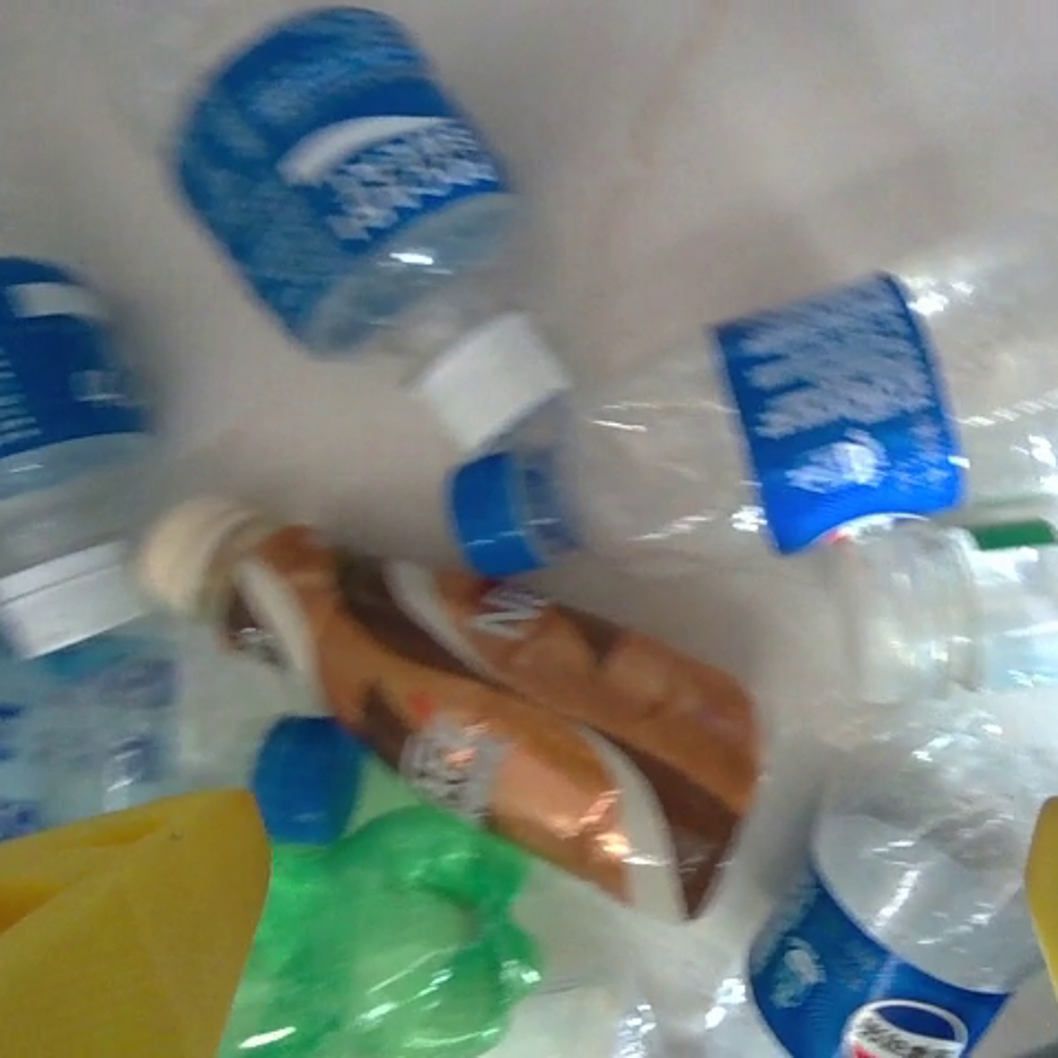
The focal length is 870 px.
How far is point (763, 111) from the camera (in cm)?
22.0
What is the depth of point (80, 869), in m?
0.072
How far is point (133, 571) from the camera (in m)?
0.223
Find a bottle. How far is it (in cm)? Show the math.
Pixel: (979, 375)
Opposite edges: (785, 308), (833, 528)
Size in the image = √((833 - 785)² + (528 - 308)²) = 225 px
True size ≈ 4.8 cm
Depth = focal length · true size / size in the image = 870 · 4.8 / 225 = 18.6 cm
